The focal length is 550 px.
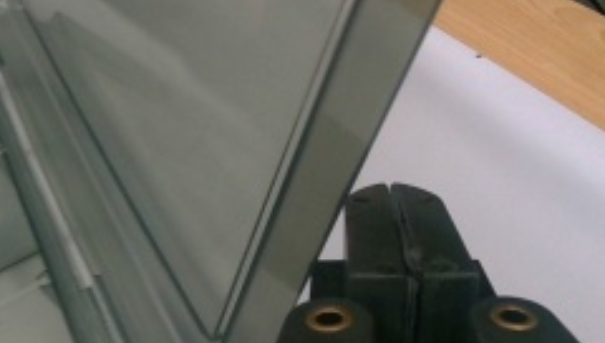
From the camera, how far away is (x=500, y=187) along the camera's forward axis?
19.2 cm

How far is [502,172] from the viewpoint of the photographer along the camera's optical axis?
0.645 feet

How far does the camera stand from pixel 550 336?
6.3 cm

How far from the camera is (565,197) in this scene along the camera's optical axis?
0.614ft

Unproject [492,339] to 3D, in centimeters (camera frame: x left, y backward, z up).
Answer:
(-2.3, -6.3, -2.0)

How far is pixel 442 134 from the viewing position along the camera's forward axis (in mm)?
211

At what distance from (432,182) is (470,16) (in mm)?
131

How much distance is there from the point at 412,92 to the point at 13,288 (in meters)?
0.161

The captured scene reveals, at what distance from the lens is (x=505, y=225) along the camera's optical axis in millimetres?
181

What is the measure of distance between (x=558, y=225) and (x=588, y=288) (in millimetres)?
24

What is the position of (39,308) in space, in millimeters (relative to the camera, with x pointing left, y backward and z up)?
(65, -138, -34)

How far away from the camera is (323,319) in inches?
2.79

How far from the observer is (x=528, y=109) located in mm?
216

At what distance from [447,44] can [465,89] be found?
3.0cm

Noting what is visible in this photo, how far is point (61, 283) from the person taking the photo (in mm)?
138

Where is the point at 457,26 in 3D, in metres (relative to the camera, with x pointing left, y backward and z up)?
(-0.080, -0.280, 0.074)

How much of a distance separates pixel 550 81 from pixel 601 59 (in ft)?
0.109

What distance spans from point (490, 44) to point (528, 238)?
0.127m
